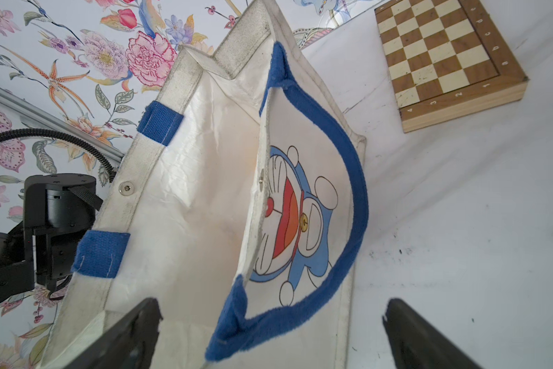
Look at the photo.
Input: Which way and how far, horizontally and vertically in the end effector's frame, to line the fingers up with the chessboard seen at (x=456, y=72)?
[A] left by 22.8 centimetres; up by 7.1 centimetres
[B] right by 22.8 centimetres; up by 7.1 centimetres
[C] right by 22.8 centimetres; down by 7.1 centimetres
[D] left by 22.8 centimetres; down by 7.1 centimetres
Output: B
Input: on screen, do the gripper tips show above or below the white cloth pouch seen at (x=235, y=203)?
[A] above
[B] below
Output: B
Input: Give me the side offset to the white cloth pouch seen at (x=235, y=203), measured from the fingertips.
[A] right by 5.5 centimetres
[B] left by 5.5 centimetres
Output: B
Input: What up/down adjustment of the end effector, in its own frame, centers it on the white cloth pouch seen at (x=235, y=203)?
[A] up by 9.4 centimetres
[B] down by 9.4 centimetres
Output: B
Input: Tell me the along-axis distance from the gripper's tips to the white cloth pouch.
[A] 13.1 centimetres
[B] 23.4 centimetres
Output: B
